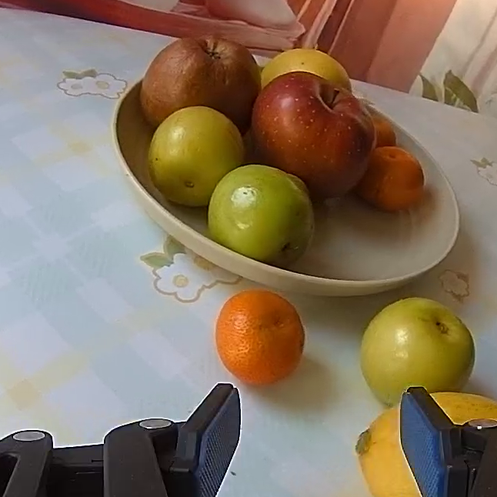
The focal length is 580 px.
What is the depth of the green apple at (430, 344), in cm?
23.4
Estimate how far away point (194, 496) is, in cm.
9.6
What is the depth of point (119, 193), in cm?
27.2
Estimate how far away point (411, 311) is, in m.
0.225
